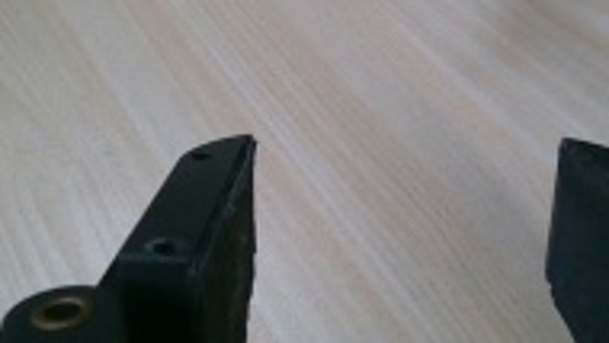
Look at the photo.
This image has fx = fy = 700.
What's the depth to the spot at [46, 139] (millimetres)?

Looks like 231 mm.

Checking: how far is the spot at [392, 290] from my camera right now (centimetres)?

Somewhere near 18.0 cm.

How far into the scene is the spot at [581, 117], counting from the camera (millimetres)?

It's about 179 mm away.

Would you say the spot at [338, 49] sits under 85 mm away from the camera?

no

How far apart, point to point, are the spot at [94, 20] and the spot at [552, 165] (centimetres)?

It comes to 15.9 cm.

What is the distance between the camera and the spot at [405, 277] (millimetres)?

Its depth is about 180 mm.

